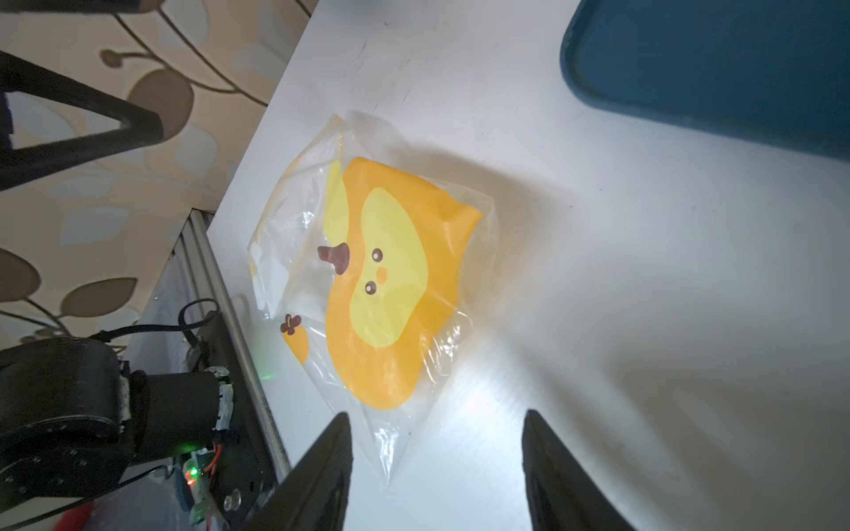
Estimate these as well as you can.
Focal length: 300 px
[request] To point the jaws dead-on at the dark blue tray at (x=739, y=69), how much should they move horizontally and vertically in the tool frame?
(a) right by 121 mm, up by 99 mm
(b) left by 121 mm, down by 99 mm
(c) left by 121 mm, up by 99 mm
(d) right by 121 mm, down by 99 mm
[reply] a
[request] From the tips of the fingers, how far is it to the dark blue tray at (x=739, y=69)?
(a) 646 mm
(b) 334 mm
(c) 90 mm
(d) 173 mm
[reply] d
